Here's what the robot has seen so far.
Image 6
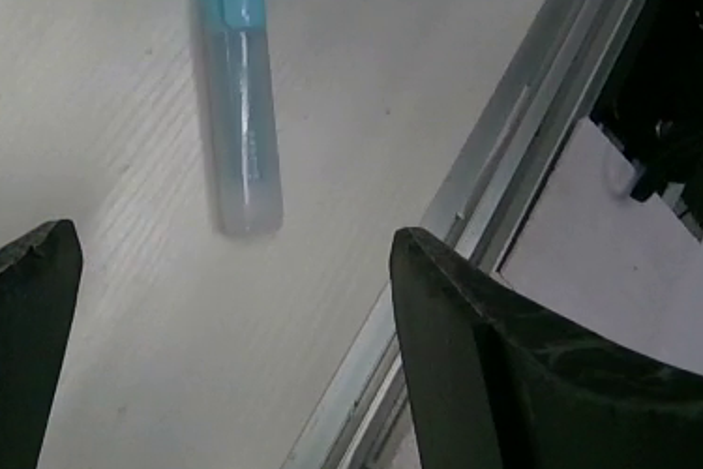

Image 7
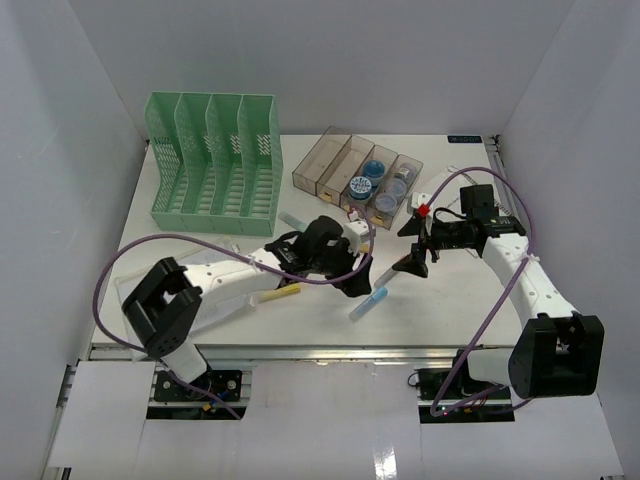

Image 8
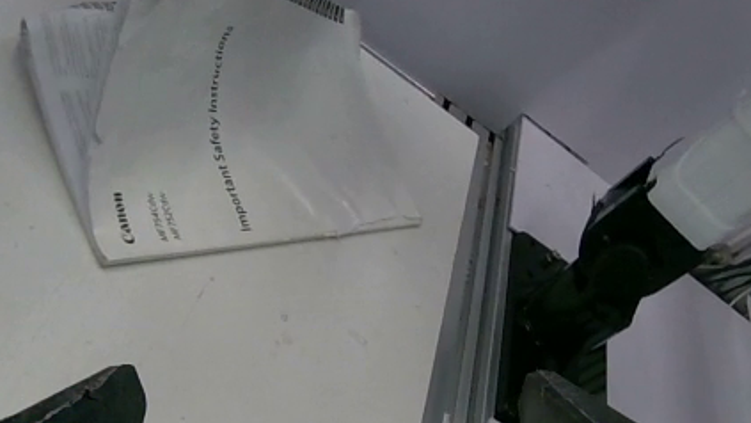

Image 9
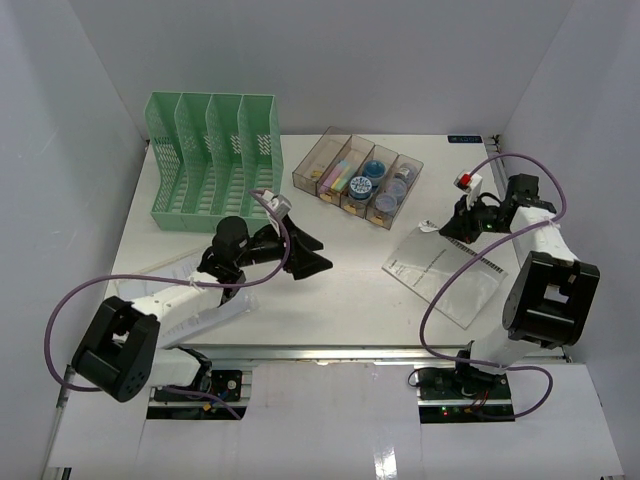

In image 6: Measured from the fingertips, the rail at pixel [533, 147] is twenty-three centimetres away.
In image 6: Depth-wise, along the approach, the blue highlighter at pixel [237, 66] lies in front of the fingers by eleven centimetres.
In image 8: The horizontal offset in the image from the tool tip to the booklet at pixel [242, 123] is seven centimetres to the left.
